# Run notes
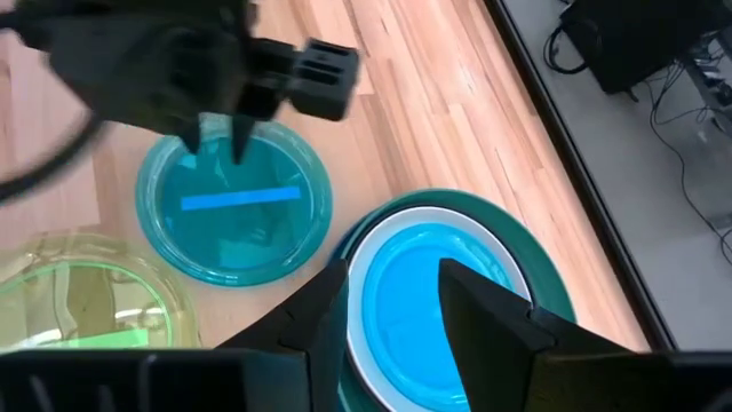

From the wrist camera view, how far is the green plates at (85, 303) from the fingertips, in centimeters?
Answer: 25
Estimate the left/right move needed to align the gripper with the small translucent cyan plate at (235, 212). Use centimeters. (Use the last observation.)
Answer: left 12
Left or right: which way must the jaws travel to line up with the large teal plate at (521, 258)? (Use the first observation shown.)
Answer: right
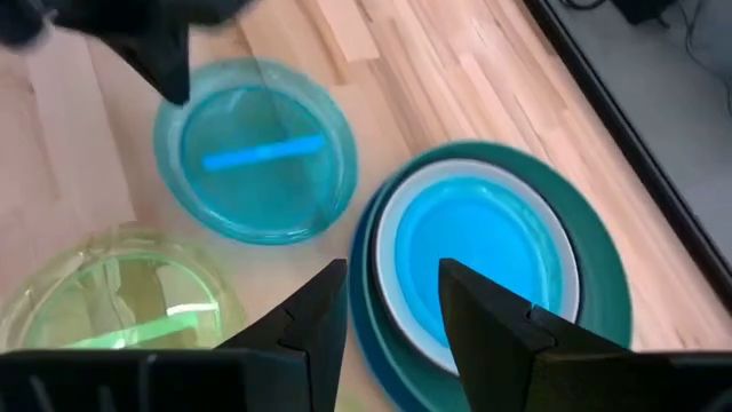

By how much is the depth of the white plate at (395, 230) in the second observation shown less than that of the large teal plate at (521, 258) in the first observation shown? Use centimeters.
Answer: 6
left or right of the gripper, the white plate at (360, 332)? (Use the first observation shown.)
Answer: left
